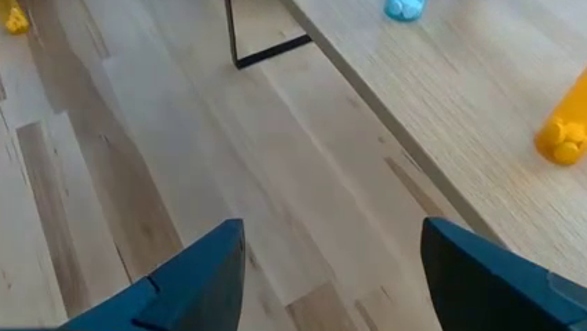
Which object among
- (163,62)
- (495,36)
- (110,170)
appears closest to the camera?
(495,36)

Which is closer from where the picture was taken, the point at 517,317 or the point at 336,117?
the point at 517,317

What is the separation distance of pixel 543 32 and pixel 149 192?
0.297 metres

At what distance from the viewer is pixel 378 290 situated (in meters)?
0.319

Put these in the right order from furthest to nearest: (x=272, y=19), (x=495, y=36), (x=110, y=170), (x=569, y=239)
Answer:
1. (x=272, y=19)
2. (x=110, y=170)
3. (x=495, y=36)
4. (x=569, y=239)

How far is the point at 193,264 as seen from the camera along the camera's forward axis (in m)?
0.080

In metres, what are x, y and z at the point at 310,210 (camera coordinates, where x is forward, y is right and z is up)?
(0.352, 0.014, -0.035)

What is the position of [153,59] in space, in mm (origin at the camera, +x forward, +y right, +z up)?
(437, -137, 104)

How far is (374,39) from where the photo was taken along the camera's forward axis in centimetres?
24.9

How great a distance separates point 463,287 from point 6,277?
33.6cm

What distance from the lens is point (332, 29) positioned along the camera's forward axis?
253 millimetres

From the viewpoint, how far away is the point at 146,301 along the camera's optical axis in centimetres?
6.6

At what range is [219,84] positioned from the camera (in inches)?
16.59

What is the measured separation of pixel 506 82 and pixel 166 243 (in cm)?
25.2

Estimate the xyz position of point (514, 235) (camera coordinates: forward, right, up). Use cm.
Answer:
(18.6, 9.3, -2.9)

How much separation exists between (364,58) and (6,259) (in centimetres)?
28.9

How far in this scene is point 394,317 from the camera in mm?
309

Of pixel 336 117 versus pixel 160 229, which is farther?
pixel 336 117

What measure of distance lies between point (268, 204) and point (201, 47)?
0.191 meters

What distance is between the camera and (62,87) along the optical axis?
0.415m

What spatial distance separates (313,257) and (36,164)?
0.240 m

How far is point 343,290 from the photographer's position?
12.55 inches

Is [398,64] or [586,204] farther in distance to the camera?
[398,64]
